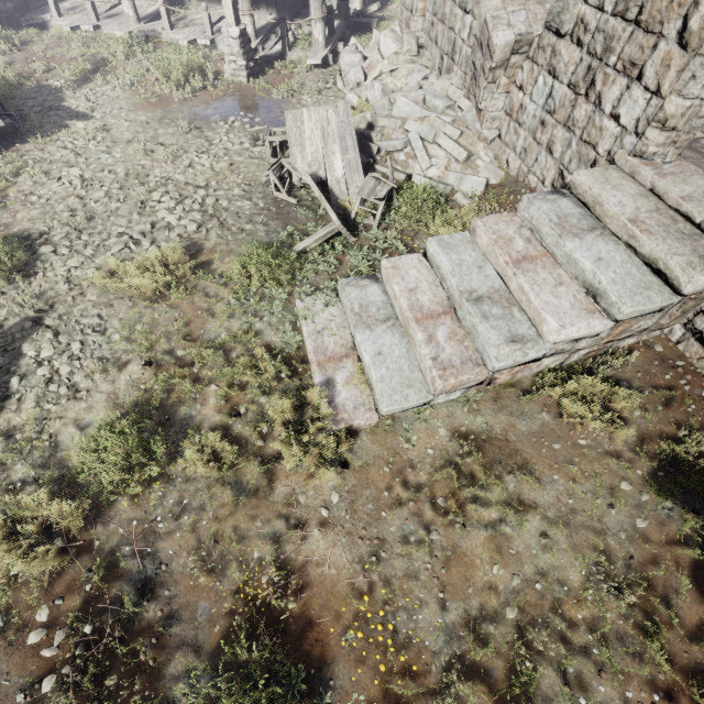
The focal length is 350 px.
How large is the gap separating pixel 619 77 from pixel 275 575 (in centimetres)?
823

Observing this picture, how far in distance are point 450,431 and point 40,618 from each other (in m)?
4.89

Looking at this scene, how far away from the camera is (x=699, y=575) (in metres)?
3.67

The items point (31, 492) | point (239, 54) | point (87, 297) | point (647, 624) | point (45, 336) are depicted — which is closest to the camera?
point (647, 624)

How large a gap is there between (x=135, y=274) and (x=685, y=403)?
835cm

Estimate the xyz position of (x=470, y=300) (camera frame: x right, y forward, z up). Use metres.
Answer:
(1.64, 4.89, 0.71)

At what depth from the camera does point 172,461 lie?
4.30 m

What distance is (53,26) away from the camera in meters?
12.7

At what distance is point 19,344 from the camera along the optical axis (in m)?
5.25

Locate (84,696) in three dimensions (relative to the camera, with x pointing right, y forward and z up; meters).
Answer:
(-2.61, 3.43, -3.36)

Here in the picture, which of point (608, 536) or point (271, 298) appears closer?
point (608, 536)

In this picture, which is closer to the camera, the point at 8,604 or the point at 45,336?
the point at 8,604

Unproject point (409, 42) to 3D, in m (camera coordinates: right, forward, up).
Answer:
(1.63, 9.94, 8.74)

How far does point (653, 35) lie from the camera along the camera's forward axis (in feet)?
15.1

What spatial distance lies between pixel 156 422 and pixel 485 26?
9039 millimetres

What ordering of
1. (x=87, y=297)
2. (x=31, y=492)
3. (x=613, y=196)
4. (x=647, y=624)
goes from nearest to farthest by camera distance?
(x=647, y=624) < (x=31, y=492) < (x=613, y=196) < (x=87, y=297)

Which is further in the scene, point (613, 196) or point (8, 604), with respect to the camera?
point (613, 196)

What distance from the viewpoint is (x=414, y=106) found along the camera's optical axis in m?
8.35

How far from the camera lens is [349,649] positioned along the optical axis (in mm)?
3805

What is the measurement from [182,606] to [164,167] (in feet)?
27.6

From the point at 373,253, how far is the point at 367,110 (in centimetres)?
554

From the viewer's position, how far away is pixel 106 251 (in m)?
6.42

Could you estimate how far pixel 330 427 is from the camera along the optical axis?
471cm
